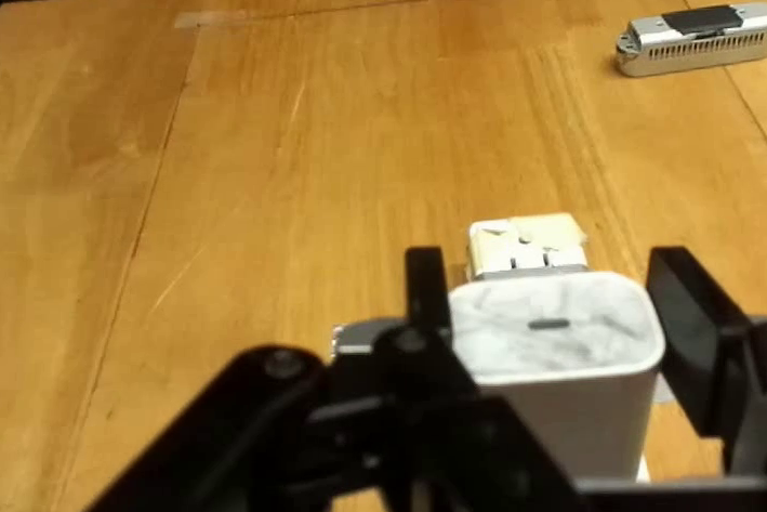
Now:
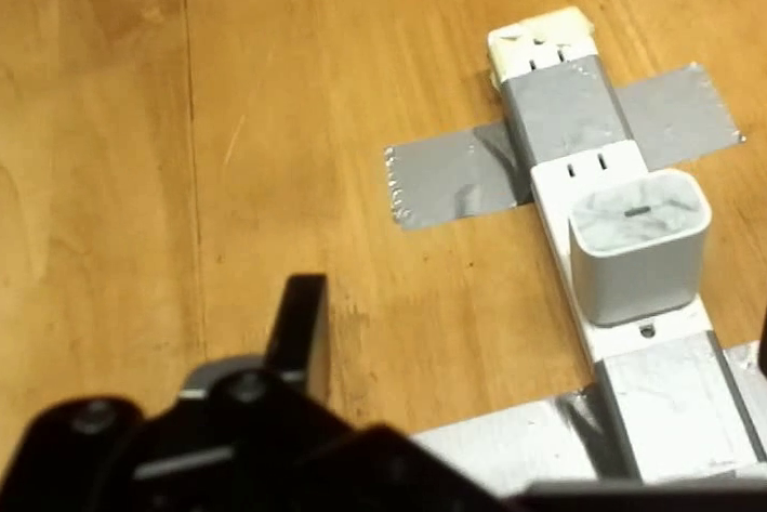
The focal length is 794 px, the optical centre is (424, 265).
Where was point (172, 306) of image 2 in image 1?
[33, 461]
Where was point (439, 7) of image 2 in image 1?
[427, 194]
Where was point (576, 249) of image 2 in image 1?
hidden
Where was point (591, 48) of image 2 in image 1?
[579, 257]
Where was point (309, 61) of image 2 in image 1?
[277, 221]
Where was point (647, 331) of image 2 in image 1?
out of view
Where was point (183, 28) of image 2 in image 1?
[155, 167]
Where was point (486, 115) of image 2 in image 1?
hidden
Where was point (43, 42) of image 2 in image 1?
[6, 154]
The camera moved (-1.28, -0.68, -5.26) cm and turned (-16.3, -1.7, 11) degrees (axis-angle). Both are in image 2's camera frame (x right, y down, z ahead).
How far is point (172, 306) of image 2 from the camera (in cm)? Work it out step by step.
Same point in image 1: (33, 461)
Lens distortion: small
Corrected for the turn = (33, 461) rotated by (16.3, 1.7, -11) degrees = (98, 296)
Parallax in x = 98 - 172 = -74 px
Pixels from centre = 98 - 424 = -326 px
Depth = (focal length × move right - pixels from centre × move ahead) / parallax = (794 × (-1.28) - (-326) × (-5.26)) / (-74) = (-1016.32 - 1714.76) / (-74) = -2731.08 / (-74) = 36.9 cm
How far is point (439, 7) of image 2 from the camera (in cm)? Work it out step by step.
Same point in image 1: (427, 194)
Lens distortion: small
Corrected for the turn = (427, 194) rotated by (16.3, 1.7, -11) degrees = (414, -46)
Parallax in y = -46 - 7 = -53 px
Pixels from centre = -46 - 265 = -311 px
Depth = (focal length × move down - pixels from centre × move ahead) / parallax = (794 × (-0.68) - (-311) × (-5.26)) / (-53) = (-539.92 - 1635.86) / (-53) = -2175.78 / (-53) = 41.1 cm
